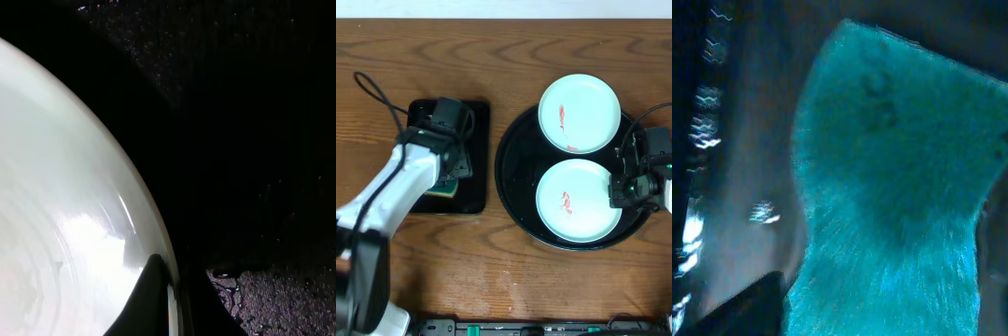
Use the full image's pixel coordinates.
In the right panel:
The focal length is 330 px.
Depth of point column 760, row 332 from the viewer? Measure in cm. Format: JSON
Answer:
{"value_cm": 8.3}
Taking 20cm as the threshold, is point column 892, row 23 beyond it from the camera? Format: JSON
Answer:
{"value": false}
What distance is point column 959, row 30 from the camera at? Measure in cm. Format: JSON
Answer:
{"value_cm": 11.6}
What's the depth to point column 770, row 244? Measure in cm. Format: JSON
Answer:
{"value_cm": 14.8}
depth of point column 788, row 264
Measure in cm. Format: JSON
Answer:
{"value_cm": 14.8}
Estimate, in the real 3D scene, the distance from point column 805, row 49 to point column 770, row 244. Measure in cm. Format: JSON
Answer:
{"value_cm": 8.1}
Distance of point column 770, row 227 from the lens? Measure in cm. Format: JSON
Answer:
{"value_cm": 14.7}
